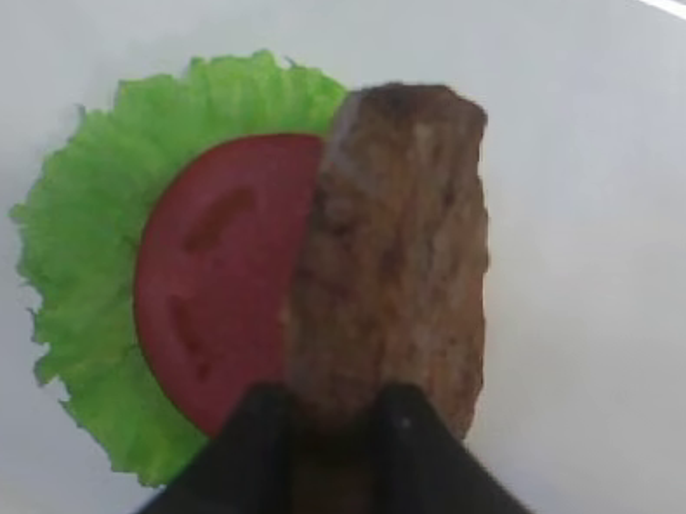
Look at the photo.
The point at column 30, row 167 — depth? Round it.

0.25 m

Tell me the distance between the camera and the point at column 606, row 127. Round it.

0.22 m

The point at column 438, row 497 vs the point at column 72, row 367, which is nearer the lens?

the point at column 438, row 497

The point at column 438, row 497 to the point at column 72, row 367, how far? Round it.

0.16 m

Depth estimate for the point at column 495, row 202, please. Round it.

0.22 m

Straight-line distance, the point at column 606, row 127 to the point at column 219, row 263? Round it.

0.10 m

